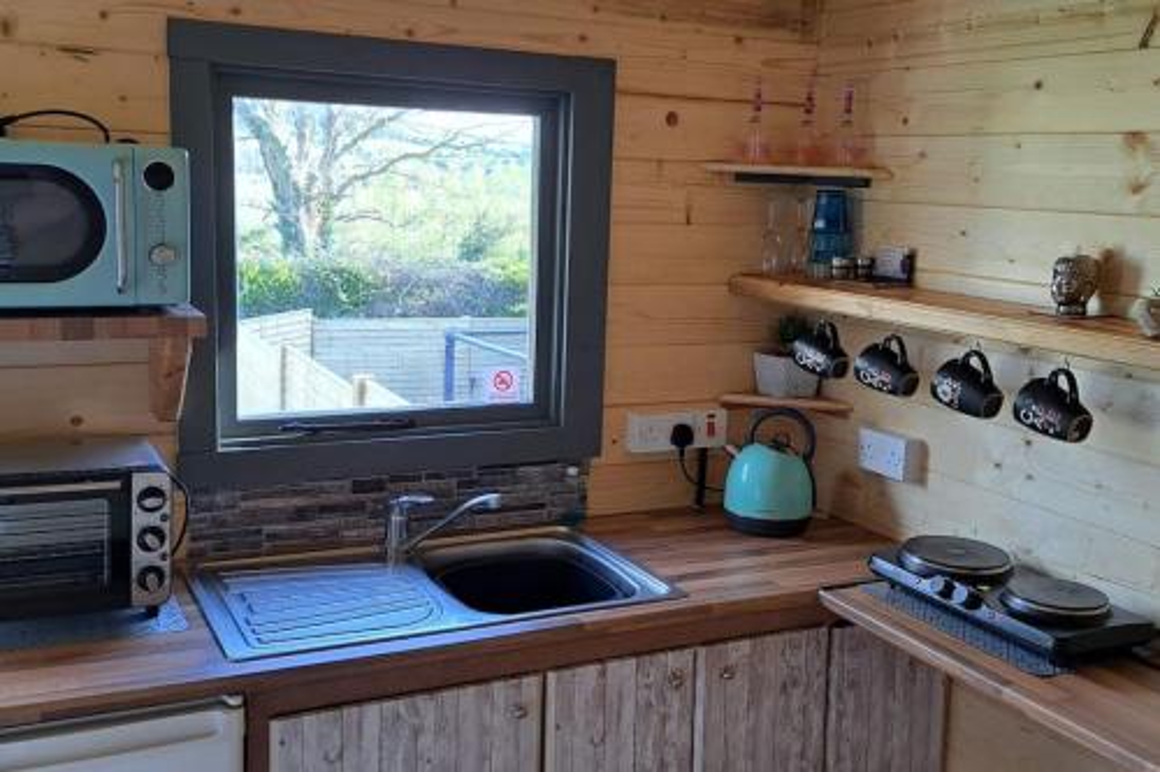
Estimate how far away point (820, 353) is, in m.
2.543
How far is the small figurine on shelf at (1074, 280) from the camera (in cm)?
207.2
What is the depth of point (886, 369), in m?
2.393
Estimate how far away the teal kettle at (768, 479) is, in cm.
257.6
